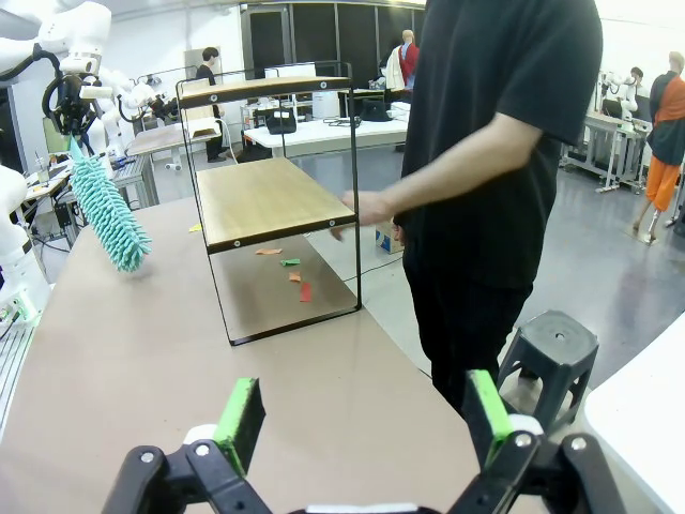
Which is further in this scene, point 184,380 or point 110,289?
point 110,289

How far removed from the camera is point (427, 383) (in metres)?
0.458

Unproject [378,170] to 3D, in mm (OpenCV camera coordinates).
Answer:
(386, -1070, 4084)

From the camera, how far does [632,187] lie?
3.646 meters

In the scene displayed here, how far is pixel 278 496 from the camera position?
0.336m

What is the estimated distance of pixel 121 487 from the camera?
74 millimetres

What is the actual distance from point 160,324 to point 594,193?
14.008 feet

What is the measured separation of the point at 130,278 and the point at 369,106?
2066mm

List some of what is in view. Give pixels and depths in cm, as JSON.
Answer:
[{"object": "shelf", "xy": [262, 198], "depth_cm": 60.5}, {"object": "black stool", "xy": [551, 342], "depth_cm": 108.1}]

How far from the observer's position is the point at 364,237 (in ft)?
9.076

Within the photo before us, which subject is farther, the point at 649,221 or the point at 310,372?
the point at 649,221

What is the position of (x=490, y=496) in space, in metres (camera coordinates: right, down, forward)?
(0.035, 0.054, 0.076)

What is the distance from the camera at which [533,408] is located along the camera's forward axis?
1.288 meters

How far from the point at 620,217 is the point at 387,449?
11.930ft

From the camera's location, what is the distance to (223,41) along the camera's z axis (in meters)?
5.292

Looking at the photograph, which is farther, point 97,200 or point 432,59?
point 97,200

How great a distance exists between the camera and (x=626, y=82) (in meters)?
3.216

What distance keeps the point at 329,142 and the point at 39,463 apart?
189.1 centimetres
